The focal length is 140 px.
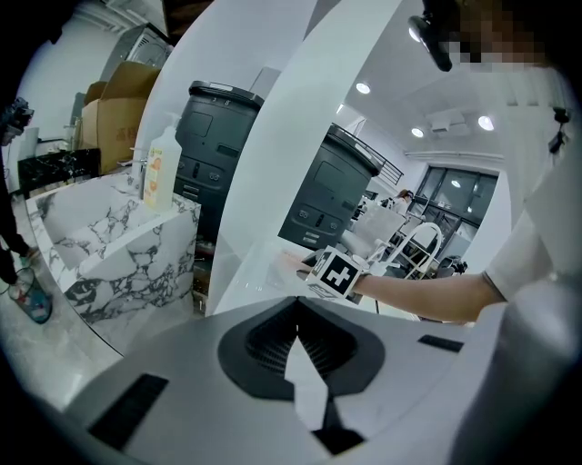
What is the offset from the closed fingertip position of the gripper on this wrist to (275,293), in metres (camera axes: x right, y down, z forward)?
(-0.048, 0.096, 0.194)

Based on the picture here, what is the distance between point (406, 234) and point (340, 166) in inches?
104.65

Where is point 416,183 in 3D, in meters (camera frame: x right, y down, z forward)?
(5.836, -2.256, 4.979)

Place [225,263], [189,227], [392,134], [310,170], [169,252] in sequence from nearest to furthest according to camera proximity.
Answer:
[169,252]
[189,227]
[225,263]
[310,170]
[392,134]

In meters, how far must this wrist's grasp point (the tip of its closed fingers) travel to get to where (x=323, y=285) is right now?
0.117

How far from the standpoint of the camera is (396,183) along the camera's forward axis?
5.666 m

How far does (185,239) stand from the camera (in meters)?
0.412

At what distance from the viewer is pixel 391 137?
15.368ft

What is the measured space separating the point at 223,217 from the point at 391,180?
764.8 centimetres

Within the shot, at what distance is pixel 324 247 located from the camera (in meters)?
0.935

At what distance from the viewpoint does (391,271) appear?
2668 millimetres

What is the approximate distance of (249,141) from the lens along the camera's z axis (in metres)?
0.362

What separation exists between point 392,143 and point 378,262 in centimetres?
728.9

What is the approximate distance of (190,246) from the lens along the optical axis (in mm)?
465

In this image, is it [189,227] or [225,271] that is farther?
[225,271]

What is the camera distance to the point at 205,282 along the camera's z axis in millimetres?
702

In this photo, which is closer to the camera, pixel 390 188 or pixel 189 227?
pixel 189 227

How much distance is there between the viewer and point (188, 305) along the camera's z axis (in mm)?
587

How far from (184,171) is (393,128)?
23.918 ft

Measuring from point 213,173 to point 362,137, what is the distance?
645.1 cm

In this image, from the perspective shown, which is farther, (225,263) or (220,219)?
(220,219)

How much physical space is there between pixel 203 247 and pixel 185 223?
0.513 m

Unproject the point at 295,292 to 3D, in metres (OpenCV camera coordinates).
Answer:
(0.005, 0.163, 0.339)

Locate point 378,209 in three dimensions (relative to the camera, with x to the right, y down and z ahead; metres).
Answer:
(0.956, -0.239, 1.381)

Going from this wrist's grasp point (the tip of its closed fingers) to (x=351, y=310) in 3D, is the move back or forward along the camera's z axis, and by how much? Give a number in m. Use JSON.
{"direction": "back", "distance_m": 0.032}

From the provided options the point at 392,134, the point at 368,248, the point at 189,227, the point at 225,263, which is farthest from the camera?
the point at 392,134

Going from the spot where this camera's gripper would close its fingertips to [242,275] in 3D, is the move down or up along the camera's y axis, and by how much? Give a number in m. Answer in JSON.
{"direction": "down", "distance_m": 0.045}
